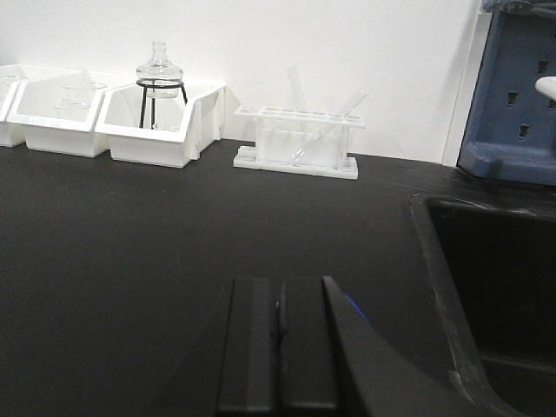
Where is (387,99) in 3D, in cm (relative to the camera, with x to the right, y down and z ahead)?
(20.9, -18.0, 82.4)

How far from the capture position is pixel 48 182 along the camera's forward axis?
636 millimetres

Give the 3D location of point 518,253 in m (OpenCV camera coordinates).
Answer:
(0.366, 0.092, 0.663)

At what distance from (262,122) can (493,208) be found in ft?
1.276

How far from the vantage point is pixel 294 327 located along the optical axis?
0.096m

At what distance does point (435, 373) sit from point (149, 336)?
234 millimetres

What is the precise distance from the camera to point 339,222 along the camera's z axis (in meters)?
0.578

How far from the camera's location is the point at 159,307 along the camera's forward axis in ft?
1.297

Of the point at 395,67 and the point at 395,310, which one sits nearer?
the point at 395,310

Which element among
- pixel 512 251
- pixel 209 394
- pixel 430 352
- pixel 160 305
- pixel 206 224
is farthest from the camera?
pixel 512 251

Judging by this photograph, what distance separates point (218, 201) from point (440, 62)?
48.4cm

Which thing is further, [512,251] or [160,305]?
[512,251]

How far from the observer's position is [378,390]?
6.9 cm

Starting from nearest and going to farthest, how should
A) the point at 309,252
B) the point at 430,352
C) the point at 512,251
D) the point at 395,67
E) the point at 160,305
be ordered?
the point at 430,352, the point at 160,305, the point at 309,252, the point at 512,251, the point at 395,67

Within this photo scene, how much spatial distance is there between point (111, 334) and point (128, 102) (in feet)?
1.664

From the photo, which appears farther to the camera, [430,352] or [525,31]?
[525,31]

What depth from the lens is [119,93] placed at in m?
0.745

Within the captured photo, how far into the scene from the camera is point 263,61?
2.744ft

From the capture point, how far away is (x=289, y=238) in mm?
529

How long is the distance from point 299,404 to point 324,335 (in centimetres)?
2.0

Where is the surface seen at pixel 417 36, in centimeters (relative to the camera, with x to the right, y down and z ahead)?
(24.7, -28.2, 77.3)

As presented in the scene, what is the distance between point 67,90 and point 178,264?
1.456ft

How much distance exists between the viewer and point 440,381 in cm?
33.6
